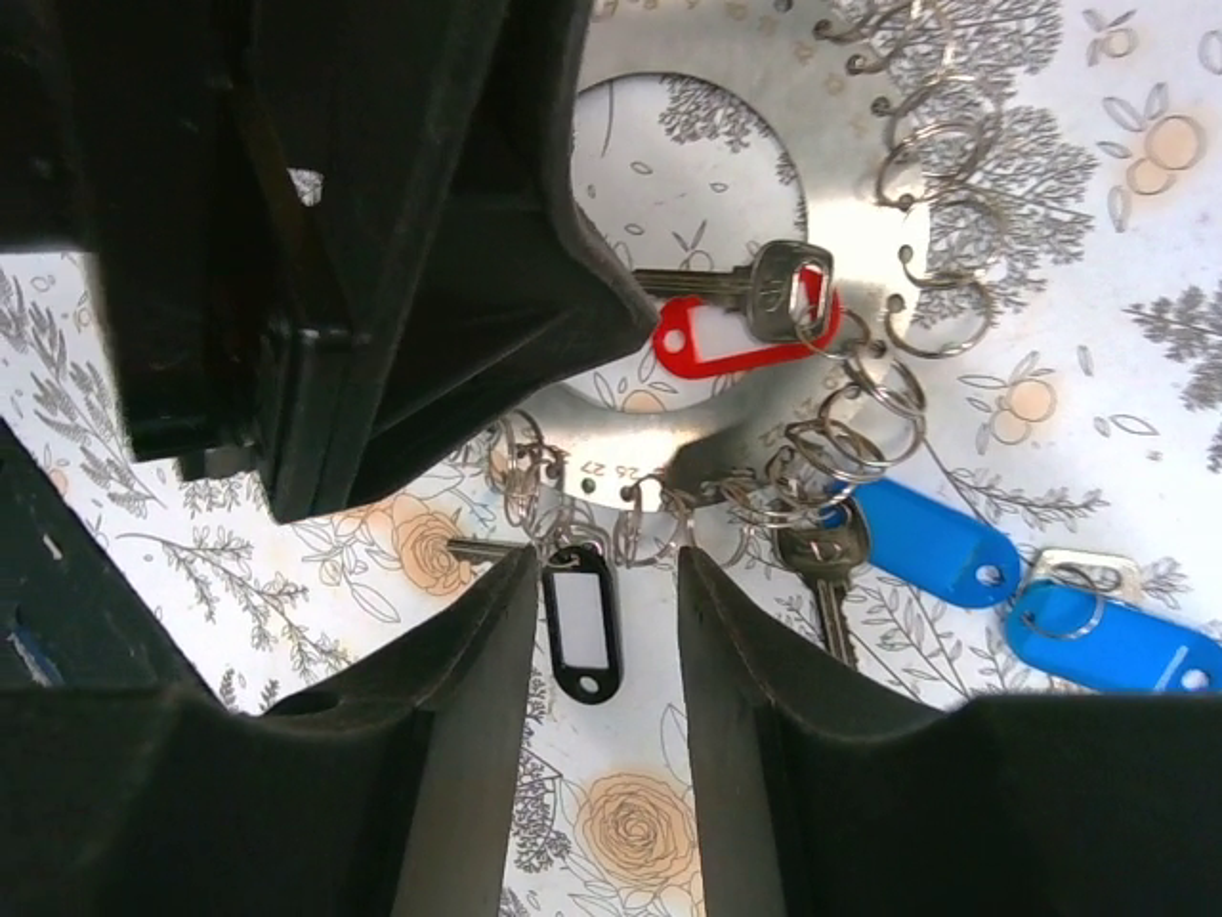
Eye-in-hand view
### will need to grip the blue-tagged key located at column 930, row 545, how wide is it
20 mm

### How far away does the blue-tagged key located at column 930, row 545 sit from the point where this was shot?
183 mm

